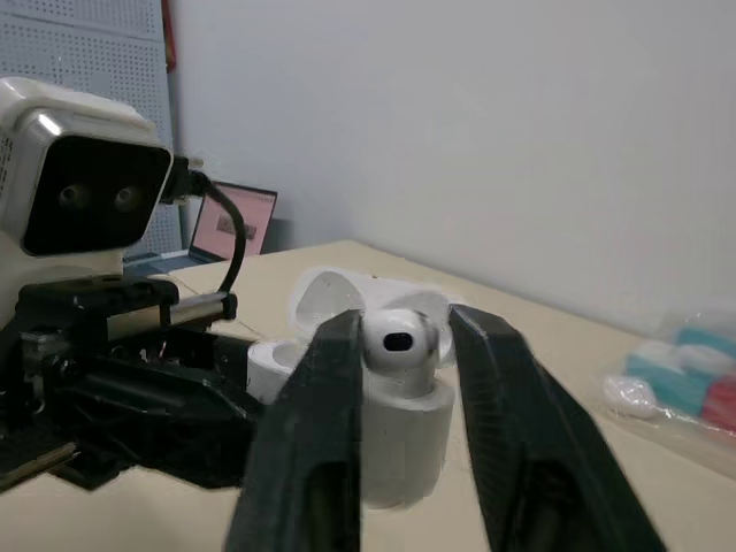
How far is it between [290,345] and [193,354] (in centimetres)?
5.0

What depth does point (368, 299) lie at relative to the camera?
120 mm

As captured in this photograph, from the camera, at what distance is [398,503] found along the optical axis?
0.349 ft

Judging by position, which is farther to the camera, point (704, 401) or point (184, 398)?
point (704, 401)

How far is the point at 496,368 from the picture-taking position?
0.234 feet

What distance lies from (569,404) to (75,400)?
115 millimetres

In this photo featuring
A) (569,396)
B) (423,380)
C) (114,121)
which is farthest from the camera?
(114,121)

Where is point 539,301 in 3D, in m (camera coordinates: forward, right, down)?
(0.696, 0.264, 0.038)

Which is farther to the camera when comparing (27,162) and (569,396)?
(27,162)

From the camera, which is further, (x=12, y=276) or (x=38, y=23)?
(x=38, y=23)

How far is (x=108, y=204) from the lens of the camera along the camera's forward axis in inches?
5.43

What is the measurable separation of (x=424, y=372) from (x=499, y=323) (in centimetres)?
2.1

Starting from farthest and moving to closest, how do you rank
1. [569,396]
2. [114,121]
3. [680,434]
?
[680,434] → [114,121] → [569,396]

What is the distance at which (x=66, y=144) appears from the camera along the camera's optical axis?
0.386 feet

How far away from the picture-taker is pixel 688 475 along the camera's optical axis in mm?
335

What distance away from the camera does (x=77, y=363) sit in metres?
0.119

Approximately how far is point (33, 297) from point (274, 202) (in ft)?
3.001

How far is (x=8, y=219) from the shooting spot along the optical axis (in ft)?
0.404

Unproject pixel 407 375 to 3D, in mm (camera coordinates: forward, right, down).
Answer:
(97, 8, 21)

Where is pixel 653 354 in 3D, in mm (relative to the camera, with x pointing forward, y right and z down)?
(479, 306, 83)

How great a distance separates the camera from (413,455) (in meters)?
0.104

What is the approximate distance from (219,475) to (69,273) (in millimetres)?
89

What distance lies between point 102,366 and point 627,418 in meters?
0.421
